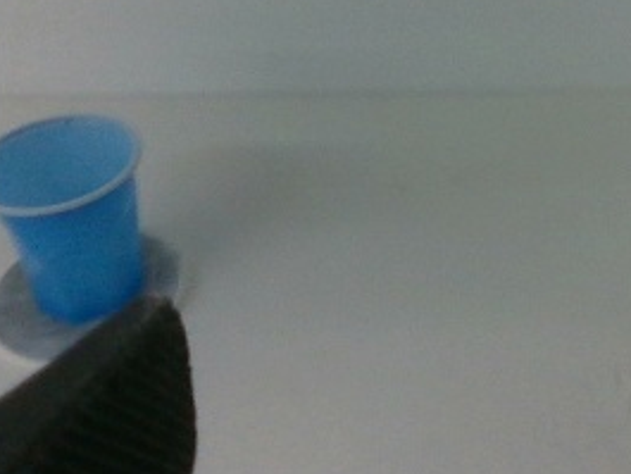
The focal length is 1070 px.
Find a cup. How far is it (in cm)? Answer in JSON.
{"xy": [53, 175], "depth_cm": 49.2}
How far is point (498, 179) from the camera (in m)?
0.598
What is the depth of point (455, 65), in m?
0.663
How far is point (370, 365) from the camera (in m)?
0.483
